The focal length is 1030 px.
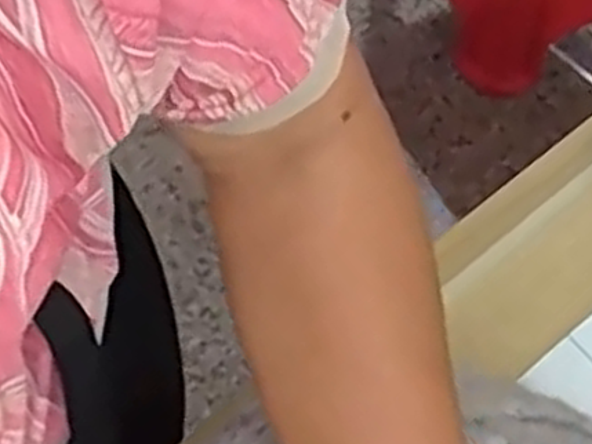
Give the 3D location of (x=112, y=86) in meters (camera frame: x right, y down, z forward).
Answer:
(-0.046, -0.035, 0.268)

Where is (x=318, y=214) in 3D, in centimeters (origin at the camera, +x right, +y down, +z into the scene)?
(0.9, -0.3, 37.3)

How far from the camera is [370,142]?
1.287 feet

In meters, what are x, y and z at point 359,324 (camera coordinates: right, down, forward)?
(0.023, 0.035, 0.365)

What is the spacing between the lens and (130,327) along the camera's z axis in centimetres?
62.3

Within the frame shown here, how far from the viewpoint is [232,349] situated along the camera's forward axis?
900mm

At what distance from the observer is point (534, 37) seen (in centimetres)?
151.4

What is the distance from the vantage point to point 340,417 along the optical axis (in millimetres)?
368

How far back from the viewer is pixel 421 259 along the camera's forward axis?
385mm

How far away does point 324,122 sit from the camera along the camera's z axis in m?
0.38

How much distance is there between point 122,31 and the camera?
255 millimetres

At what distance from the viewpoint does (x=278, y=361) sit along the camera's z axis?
39.0 centimetres
